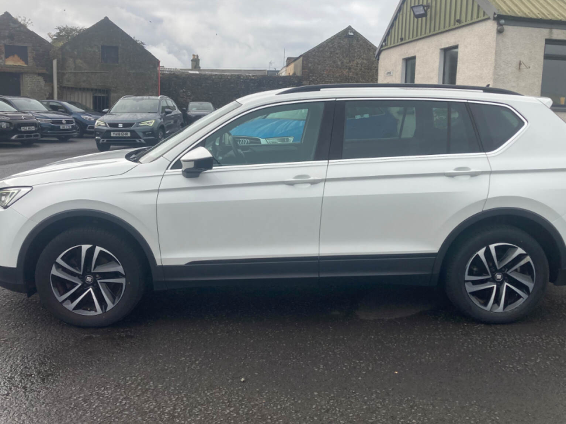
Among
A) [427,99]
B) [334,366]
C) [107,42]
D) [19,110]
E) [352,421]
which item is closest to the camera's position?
[352,421]

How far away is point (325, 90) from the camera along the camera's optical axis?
416 cm

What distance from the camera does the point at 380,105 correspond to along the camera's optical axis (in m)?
4.10

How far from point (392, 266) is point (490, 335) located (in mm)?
862

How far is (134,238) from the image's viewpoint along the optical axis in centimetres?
399

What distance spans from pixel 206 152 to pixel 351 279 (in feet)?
4.58

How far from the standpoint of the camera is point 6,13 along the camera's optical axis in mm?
34663

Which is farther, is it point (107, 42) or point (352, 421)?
point (107, 42)

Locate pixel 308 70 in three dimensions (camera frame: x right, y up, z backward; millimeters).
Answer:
(1822, 9964, -38580)

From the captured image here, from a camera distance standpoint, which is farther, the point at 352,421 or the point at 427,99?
the point at 427,99

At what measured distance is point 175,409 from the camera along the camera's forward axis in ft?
9.90

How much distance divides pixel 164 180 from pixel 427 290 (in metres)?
2.59

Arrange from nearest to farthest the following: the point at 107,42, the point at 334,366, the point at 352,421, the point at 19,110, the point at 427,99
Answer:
the point at 352,421 → the point at 334,366 → the point at 427,99 → the point at 19,110 → the point at 107,42

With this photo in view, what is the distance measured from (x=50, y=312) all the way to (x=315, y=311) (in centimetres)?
199

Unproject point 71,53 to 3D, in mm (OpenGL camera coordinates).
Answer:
(-13478, 10086, -35349)

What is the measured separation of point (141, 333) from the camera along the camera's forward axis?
4.00 metres

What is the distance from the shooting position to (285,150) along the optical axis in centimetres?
403

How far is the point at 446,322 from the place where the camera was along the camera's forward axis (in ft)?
13.8

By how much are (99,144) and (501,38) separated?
11.1 m

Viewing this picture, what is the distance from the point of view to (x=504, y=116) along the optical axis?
4126 millimetres

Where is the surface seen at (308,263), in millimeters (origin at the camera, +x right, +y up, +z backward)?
(186, -368, -3962)

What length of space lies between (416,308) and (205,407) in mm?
2121

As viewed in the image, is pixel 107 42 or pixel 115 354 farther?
pixel 107 42
